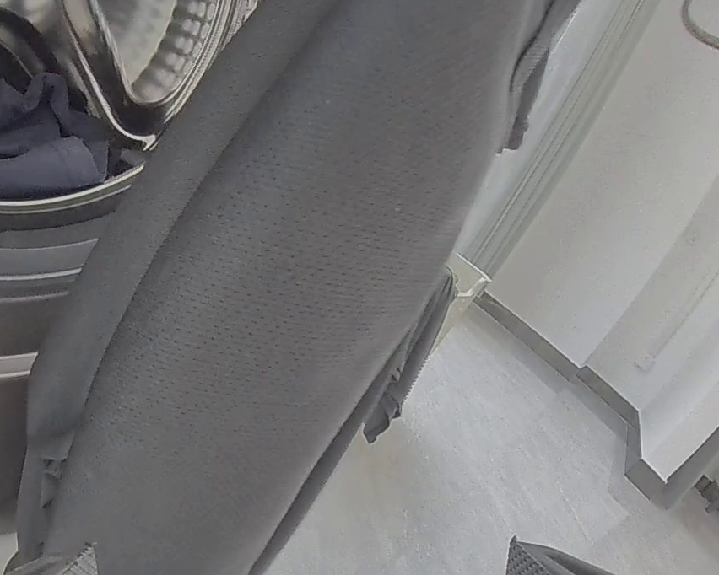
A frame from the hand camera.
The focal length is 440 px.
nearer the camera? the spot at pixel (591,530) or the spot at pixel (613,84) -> The spot at pixel (591,530).
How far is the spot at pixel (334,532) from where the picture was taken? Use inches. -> Approximately 21.9 inches.
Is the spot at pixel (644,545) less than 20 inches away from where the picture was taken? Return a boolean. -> False
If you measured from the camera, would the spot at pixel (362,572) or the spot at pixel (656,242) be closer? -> The spot at pixel (362,572).
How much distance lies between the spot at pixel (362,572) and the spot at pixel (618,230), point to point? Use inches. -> Approximately 85.0 inches.
